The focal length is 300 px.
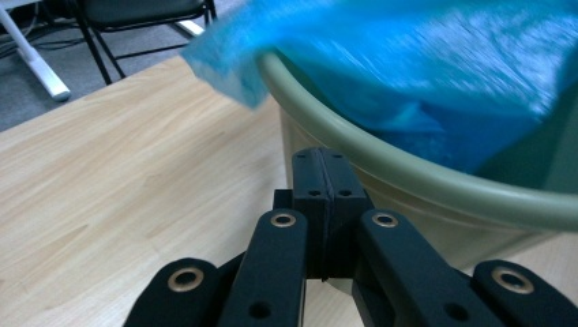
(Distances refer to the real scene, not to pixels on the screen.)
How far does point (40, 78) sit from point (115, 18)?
73.5cm

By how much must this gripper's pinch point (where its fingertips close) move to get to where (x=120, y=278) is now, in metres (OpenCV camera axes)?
(-0.158, 0.093, 0.145)

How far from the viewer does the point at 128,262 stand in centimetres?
26.7

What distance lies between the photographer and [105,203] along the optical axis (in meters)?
0.304

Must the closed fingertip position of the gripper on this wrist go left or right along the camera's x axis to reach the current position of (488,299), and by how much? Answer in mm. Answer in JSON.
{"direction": "right", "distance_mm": 27}

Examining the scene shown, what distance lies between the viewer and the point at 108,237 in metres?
0.281

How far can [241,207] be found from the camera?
1.007 ft

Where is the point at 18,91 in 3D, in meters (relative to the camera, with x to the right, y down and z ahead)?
(-1.214, -0.323, 1.319)

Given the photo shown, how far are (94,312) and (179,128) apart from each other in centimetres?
21.4

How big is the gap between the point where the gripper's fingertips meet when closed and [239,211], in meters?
0.204

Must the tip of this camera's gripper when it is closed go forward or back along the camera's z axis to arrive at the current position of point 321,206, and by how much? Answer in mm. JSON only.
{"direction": "back", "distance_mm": 34}

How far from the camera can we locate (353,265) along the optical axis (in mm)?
83

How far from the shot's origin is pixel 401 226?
0.070 meters

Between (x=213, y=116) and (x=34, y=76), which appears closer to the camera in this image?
(x=213, y=116)

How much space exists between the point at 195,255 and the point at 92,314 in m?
0.090

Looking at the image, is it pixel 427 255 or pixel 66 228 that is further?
pixel 66 228

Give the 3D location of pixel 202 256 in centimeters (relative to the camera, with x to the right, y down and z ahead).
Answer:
(-8.0, 8.6, 27.4)

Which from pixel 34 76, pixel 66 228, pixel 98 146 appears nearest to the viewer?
pixel 66 228

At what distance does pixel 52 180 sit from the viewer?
319 millimetres

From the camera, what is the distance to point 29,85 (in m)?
1.353

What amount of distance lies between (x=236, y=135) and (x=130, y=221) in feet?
0.500

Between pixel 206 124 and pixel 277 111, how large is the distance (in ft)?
0.311

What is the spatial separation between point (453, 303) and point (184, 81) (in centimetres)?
45.3

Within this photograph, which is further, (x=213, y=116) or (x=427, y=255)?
(x=213, y=116)

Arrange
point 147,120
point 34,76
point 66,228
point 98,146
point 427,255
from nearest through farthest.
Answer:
point 427,255
point 66,228
point 98,146
point 147,120
point 34,76

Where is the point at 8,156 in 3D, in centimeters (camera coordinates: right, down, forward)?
(-32.2, -0.9, 33.8)

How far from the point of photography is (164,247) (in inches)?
10.93
